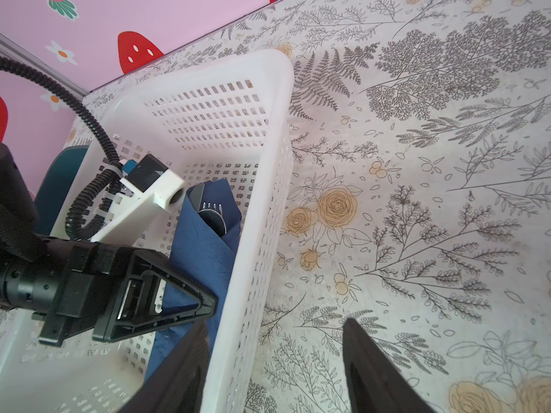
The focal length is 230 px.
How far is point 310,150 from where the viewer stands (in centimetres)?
26.5

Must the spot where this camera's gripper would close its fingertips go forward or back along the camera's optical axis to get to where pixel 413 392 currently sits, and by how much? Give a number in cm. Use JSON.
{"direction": "back", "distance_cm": 3.4}

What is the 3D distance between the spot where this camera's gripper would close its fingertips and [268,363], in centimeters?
15.1

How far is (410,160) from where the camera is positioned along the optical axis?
0.699 feet

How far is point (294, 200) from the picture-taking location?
25.5cm

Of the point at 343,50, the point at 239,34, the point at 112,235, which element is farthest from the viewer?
the point at 239,34

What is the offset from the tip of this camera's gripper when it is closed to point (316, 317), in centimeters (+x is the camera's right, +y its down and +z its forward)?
(3.9, 4.5, 11.6)

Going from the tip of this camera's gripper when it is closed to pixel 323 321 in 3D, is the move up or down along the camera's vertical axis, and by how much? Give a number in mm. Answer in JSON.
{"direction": "down", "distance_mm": 47}

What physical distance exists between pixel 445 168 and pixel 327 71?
0.176 metres

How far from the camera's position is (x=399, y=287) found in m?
0.189

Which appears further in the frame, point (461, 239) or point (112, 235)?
point (112, 235)

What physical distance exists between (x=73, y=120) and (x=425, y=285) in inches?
36.98

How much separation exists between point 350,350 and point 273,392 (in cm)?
16.5

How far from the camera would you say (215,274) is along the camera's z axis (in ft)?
0.657

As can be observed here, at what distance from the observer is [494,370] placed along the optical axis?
15.4 centimetres

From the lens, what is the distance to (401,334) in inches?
7.12

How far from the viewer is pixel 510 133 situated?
185 mm

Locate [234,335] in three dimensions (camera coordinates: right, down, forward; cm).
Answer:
(-2.3, 6.7, 13.1)

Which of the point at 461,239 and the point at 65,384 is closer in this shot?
the point at 461,239

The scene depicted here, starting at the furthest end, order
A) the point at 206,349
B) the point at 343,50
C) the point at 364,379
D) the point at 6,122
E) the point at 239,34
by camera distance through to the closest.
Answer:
the point at 6,122, the point at 239,34, the point at 343,50, the point at 206,349, the point at 364,379

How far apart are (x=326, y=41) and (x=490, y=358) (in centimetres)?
34.1

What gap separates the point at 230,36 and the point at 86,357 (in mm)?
493

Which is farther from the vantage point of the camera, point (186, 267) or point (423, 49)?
point (423, 49)

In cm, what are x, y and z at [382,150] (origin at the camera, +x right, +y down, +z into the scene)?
(10.5, -5.2, 22.7)

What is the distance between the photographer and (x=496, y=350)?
155 millimetres

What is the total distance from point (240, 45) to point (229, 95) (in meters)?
0.221

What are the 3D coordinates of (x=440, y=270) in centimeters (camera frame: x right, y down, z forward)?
(12.7, 4.6, 18.1)
